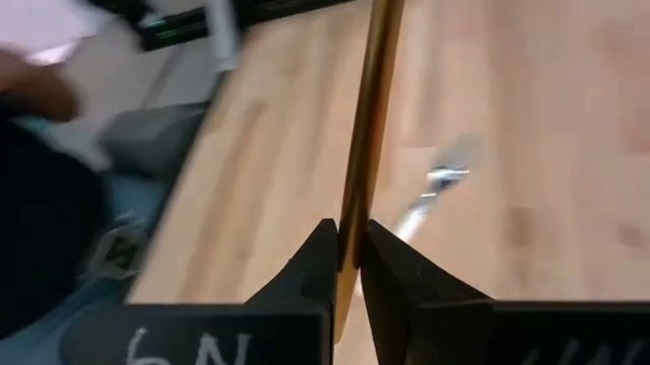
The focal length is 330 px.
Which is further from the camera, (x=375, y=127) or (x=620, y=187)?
(x=620, y=187)

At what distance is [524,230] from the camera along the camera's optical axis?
9.83 inches

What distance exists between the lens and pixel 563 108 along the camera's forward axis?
0.29 meters

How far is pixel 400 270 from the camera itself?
72 millimetres

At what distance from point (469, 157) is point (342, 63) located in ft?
0.70

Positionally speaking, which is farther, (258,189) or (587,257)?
(258,189)

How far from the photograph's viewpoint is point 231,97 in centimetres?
47.8

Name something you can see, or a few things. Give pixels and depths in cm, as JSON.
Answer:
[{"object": "gold utensil", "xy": [368, 122], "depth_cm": 8.3}]

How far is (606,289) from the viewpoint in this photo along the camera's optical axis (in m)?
0.21

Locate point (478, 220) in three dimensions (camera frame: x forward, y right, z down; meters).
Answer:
(0.266, 0.126, 0.033)

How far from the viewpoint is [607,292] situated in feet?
0.70

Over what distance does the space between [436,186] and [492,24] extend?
8.50 inches

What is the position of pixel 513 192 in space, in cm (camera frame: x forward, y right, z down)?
(26.8, 15.5, 1.0)

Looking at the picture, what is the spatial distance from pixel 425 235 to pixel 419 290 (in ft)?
0.73

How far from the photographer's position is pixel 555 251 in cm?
23.6

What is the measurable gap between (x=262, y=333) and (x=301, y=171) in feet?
1.07

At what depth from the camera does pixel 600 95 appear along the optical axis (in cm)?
28.3

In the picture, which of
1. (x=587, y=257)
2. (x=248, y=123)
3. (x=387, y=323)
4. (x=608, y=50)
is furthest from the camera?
(x=248, y=123)
